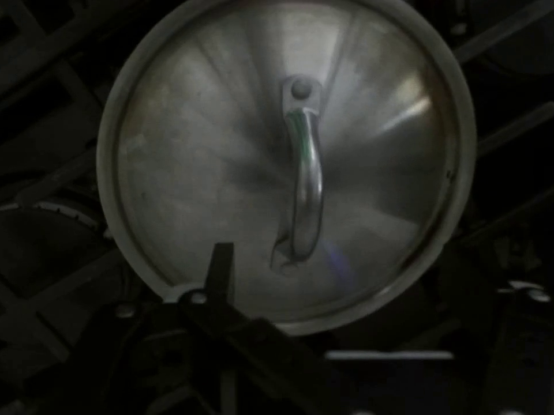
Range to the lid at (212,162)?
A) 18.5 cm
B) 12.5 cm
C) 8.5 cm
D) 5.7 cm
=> A
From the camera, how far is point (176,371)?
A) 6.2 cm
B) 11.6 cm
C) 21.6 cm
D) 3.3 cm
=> B
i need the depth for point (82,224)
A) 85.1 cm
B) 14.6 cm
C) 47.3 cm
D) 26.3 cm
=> D
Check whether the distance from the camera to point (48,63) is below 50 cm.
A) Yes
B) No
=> A
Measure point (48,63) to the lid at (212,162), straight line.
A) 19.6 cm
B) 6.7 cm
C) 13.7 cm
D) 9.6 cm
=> D
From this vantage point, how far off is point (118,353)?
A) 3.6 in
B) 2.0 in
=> A
